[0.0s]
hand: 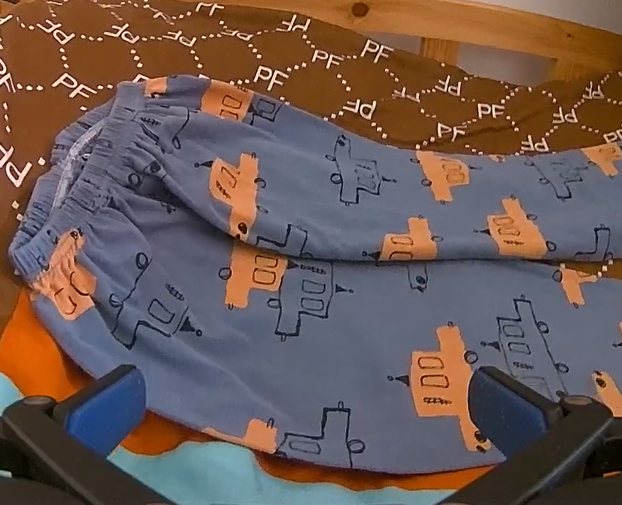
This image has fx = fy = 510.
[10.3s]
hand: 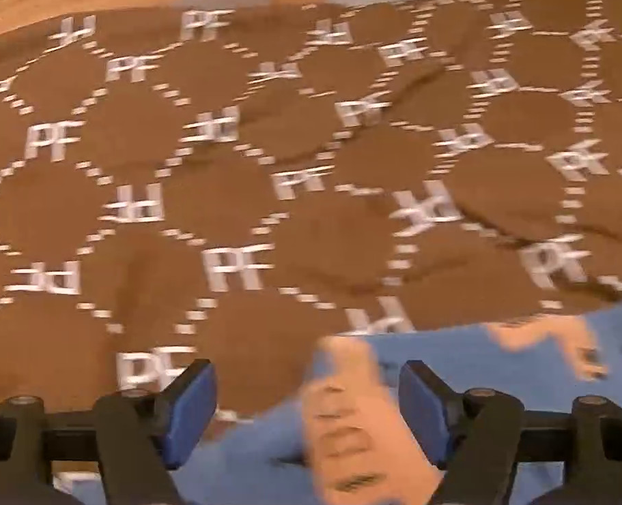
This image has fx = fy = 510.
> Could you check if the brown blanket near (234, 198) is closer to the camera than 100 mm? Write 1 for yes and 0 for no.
0
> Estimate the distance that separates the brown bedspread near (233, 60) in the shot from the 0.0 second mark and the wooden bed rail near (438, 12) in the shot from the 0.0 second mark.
about 275 mm
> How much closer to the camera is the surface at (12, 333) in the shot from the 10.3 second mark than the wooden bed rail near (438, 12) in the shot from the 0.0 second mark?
391 mm
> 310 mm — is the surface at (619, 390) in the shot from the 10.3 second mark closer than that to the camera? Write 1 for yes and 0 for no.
1
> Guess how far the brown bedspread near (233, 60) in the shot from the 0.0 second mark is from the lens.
about 508 mm
